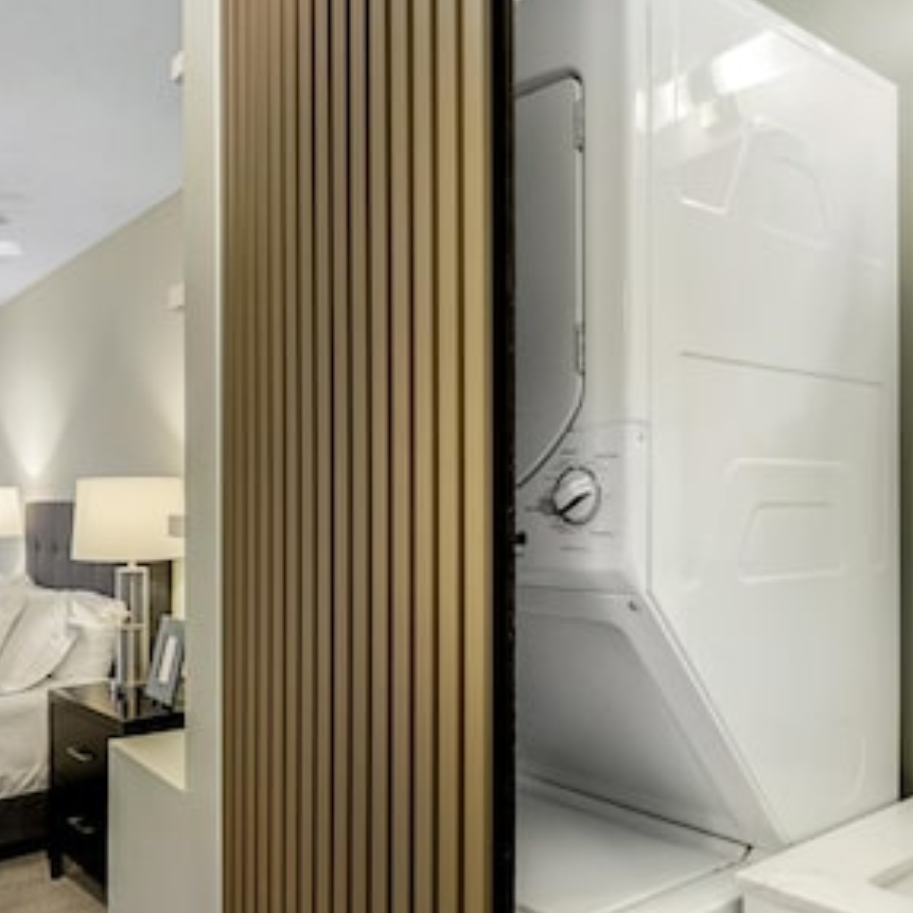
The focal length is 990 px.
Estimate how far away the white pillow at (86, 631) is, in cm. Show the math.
Edge pixels: (94, 593), (79, 685)
Real size: about 35.6 cm
Size in the image = sqrt((94 - 79)^2 + (685 - 593)^2) = 93 px
Distance from the camera = focal length * real size / size in the image = 990 * 35.6 / 93 = 379.0 cm
